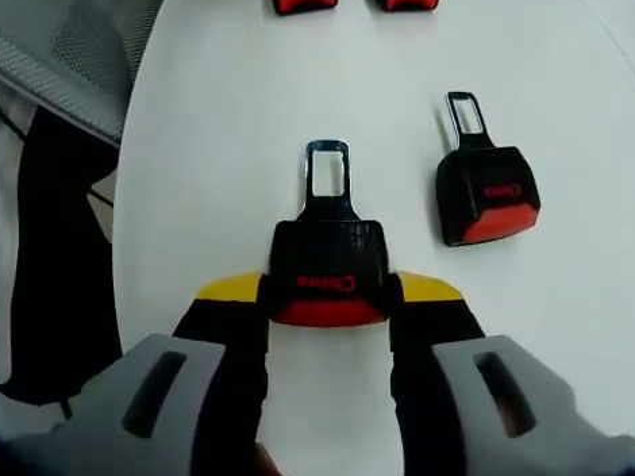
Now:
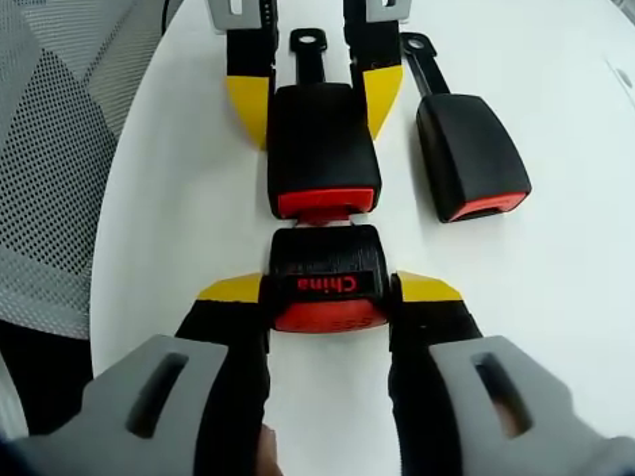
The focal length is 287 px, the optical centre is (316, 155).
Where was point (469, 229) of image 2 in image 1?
[400, 24]
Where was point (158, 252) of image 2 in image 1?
[198, 51]
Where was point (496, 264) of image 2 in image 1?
[425, 42]
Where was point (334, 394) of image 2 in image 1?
[319, 105]
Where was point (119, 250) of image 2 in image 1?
[168, 60]
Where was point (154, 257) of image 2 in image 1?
[195, 55]
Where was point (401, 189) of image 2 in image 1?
[351, 7]
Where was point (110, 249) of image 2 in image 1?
[160, 62]
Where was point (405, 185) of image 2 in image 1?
[353, 5]
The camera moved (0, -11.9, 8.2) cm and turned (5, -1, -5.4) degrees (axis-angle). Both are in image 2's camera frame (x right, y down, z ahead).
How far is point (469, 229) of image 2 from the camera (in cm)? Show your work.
Same point in image 1: (400, 24)
Lens distortion: too large to triangulate
Depth by eye ≈ 13.2 cm
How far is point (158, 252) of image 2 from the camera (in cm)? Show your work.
Same point in image 1: (198, 51)
Lens distortion: too large to triangulate
Depth by eye ≈ 12.4 cm
